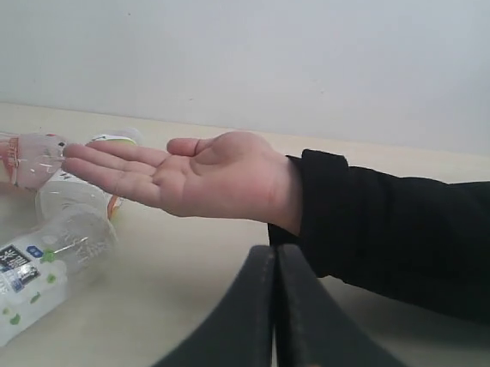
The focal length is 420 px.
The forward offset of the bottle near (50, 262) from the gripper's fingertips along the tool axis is 16.7 centimetres.
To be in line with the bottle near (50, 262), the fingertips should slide 16.3 centimetres left.
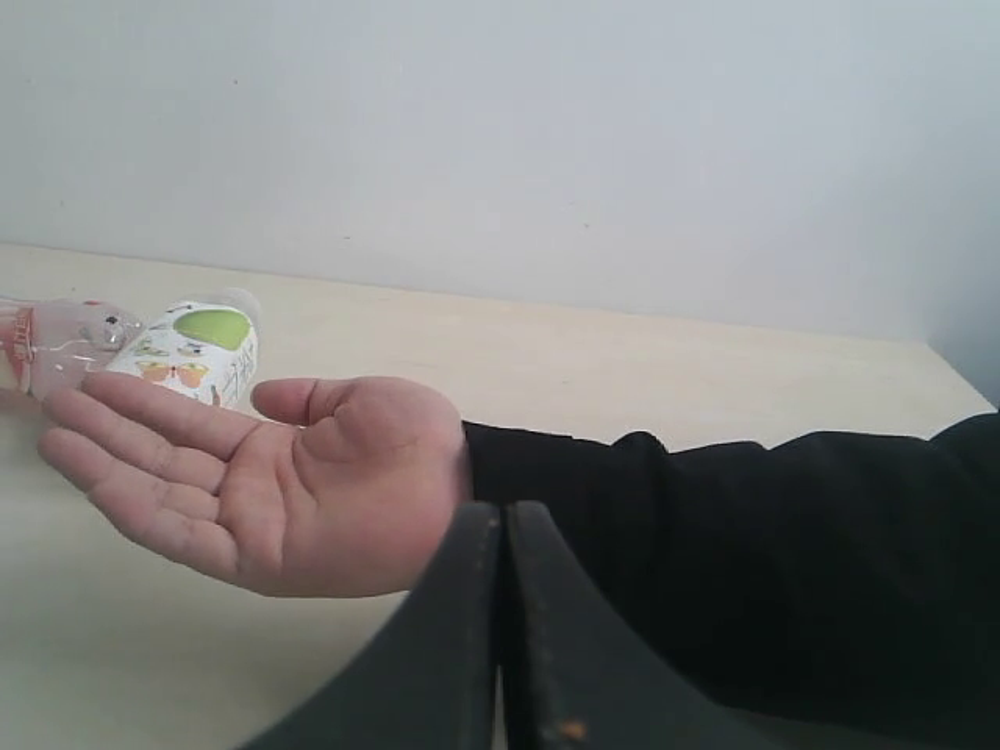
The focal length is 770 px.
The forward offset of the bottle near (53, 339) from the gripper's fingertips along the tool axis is 33.5 centimetres.
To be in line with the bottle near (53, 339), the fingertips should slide 26.1 centimetres left.
